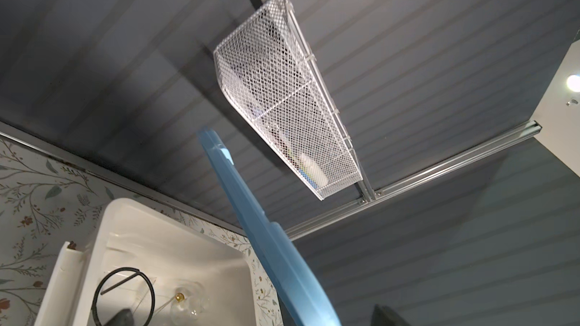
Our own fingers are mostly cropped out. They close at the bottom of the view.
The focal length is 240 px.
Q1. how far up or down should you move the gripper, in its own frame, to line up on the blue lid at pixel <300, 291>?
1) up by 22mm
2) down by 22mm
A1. 2)

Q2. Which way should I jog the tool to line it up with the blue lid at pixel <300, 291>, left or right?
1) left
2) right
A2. 2)

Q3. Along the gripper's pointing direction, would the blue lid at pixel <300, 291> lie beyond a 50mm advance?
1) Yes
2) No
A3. 2)

